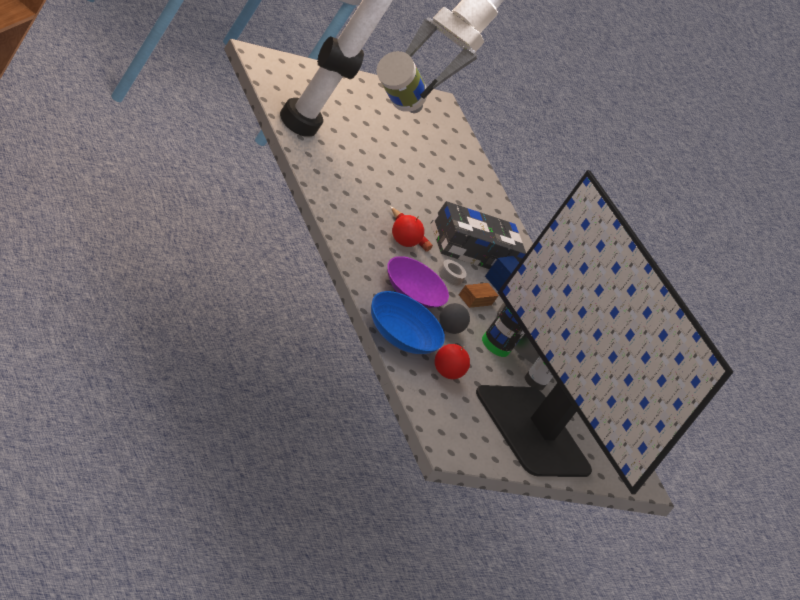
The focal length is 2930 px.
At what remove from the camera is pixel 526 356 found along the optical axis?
548.8 centimetres

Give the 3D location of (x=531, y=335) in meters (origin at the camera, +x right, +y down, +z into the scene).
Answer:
(0.239, 0.065, 5.320)

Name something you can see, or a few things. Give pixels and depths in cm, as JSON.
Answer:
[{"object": "block", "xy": [478, 295], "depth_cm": 551.9}]

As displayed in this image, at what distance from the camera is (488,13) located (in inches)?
206.79

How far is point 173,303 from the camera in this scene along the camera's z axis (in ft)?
20.148

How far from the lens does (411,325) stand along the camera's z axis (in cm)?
535.2

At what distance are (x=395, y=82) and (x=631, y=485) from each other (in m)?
0.822

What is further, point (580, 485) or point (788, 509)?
point (788, 509)

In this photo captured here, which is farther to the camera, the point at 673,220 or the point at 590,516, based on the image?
the point at 673,220

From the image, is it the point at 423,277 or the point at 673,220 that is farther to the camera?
the point at 673,220

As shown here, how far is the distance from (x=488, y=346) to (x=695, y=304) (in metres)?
2.004

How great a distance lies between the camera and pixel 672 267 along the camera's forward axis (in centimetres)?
744.2

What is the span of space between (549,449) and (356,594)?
64.9 cm

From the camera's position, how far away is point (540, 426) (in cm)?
530.5

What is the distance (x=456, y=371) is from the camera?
526.2 centimetres

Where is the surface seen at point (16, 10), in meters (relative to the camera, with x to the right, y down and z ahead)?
(-0.798, -0.603, 6.090)

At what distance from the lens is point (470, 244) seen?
5.614 m

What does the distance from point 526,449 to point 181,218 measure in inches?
56.29
